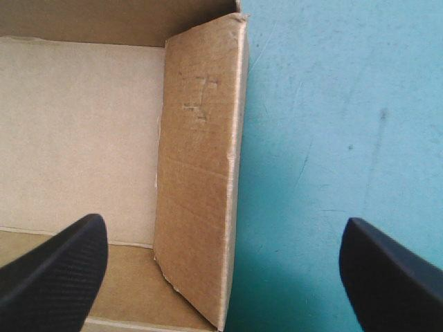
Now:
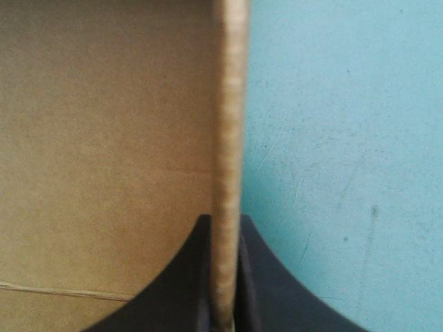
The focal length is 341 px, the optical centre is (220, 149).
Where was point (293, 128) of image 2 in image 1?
[290, 21]
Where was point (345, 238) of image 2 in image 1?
[350, 147]
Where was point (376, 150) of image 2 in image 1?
[388, 43]
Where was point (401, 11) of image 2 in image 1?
out of view
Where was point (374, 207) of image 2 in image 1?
[384, 110]
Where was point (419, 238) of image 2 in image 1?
[431, 141]
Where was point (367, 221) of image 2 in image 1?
[374, 127]
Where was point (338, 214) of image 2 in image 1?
[342, 120]
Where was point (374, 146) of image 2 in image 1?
[386, 38]
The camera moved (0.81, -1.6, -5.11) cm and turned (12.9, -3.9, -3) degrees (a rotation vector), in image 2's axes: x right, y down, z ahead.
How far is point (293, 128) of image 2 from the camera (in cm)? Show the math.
Match in image 1: (290, 21)
Lens distortion: small
Without the rotation = (290, 21) rotated by (-12.9, 3.9, 3) degrees = (315, 106)
Shift in x = 315 - 293 = 22 px
Pixels from centre = 315 - 220 = 95 px
Depth = (focal length · move right - pixels from centre · move ahead) / shift = (341 · 0.81 - 95 · (-5.11)) / 22 = (276.21 - (-485.45)) / 22 = 761.66 / 22 = 34.6 cm
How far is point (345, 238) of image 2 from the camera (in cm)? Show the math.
Match in image 1: (350, 147)
Lens distortion: small
Without the rotation = (350, 147) rotated by (-12.9, 3.9, 3) degrees = (379, 234)
Shift in x = 379 - 345 = 34 px
Pixels from centre = 379 - 220 = 159 px
Depth = (focal length · move right - pixels from centre · move ahead) / shift = (341 · 0.81 - 159 · (-5.11)) / 34 = (276.21 - (-812.49)) / 34 = 1088.7 / 34 = 32.0 cm
